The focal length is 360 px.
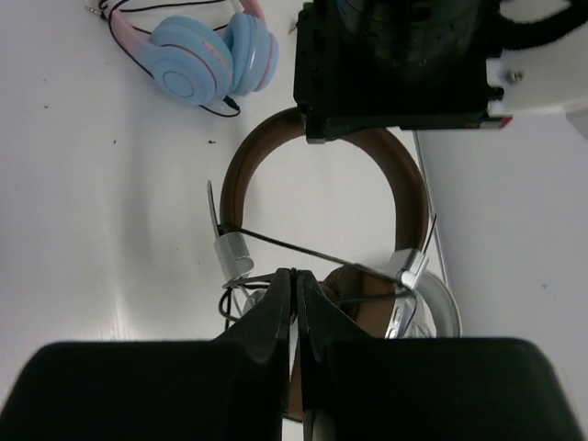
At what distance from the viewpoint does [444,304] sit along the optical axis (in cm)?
53.9

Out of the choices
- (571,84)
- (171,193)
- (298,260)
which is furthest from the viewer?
(298,260)

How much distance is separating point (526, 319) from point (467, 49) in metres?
0.59

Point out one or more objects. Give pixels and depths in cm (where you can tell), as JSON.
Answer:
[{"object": "thin black cable", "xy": [302, 250]}, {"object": "headband", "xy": [412, 197], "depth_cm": 25.0}]

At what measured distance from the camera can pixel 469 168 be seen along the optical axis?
2.094 feet

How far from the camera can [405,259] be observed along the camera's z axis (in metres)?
0.24

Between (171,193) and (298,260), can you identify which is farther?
(298,260)

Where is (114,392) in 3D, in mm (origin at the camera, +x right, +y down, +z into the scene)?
(-16, 15, 31)

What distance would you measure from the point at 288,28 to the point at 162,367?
56.4 centimetres

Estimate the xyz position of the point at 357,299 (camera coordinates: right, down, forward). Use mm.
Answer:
(33, 43, 210)

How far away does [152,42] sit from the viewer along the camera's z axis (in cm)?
34.7

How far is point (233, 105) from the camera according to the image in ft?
1.32

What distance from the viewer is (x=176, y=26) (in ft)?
1.13

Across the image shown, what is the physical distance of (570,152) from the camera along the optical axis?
0.52 meters

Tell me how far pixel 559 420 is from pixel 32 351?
0.37 m

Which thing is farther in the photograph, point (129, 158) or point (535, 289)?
point (535, 289)

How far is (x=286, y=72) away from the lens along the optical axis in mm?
500

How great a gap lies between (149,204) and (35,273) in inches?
4.51
